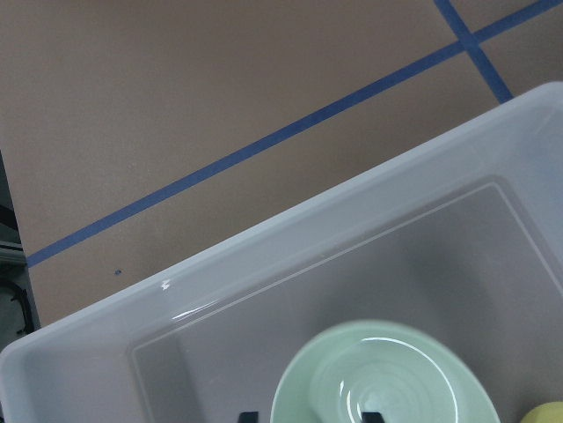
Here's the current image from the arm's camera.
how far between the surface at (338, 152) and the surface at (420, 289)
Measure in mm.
113 millimeters.
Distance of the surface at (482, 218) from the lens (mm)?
272 millimeters.
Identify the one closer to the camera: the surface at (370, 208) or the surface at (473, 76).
The surface at (370, 208).
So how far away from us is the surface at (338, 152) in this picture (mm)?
306 millimeters.
